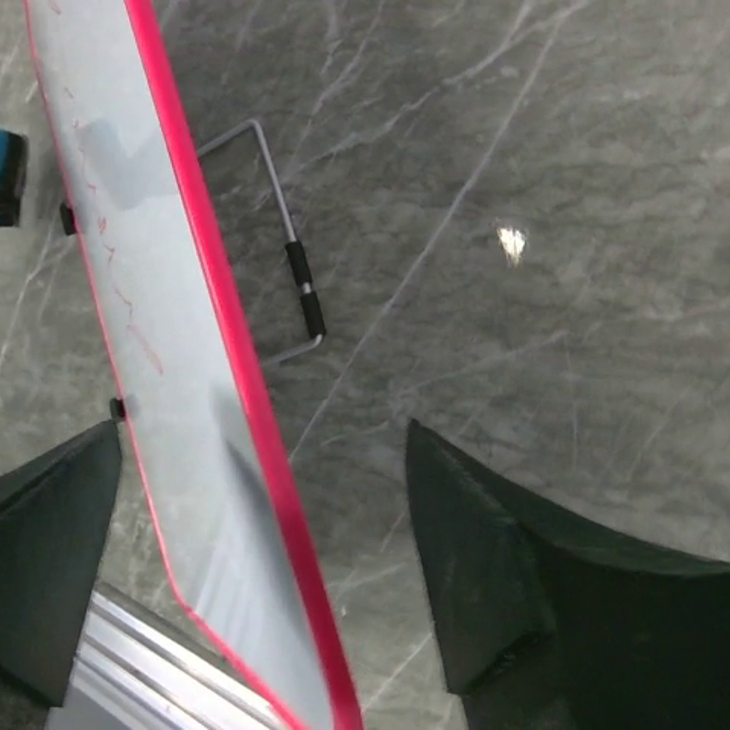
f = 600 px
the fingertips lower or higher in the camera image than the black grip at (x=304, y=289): lower
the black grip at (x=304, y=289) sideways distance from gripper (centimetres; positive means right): 1.8
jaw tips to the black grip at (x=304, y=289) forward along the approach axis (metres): 0.185
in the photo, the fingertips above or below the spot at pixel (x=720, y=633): above
